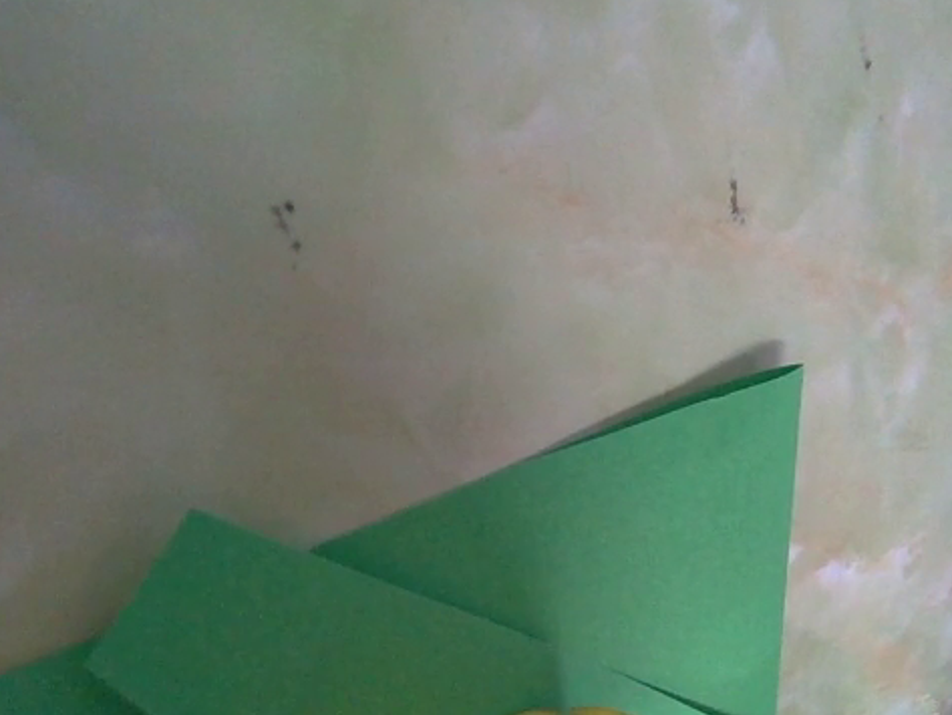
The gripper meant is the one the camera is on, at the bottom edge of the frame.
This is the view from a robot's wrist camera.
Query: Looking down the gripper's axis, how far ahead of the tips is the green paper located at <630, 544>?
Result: 0.5 cm from the fingertips.
